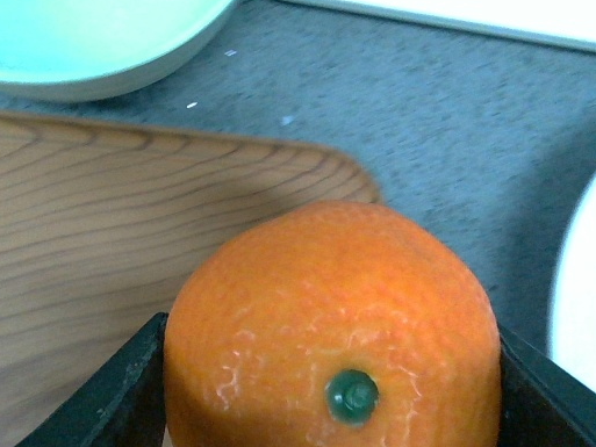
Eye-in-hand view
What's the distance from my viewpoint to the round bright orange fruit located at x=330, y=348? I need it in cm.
7
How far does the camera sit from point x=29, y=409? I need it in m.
0.15
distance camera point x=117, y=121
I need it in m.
0.18
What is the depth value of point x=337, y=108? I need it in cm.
20
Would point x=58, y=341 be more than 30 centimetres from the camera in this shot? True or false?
false
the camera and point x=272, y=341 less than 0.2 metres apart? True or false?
true
